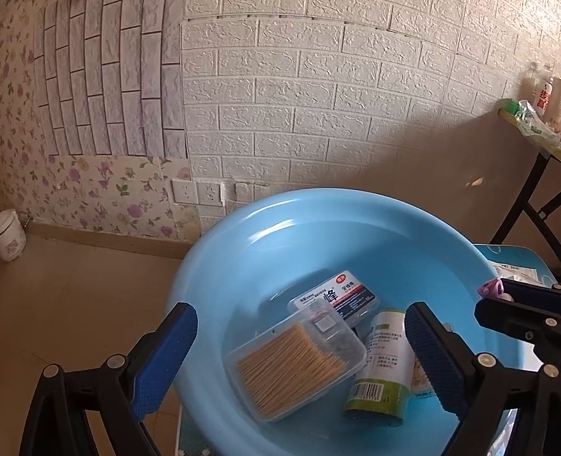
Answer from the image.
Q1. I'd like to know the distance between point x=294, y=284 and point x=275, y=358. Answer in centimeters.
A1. Roughly 8.5 cm in a straight line.

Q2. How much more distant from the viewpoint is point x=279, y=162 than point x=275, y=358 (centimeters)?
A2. Approximately 54.4 cm.

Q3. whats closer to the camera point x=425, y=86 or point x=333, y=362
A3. Point x=333, y=362 is in front.

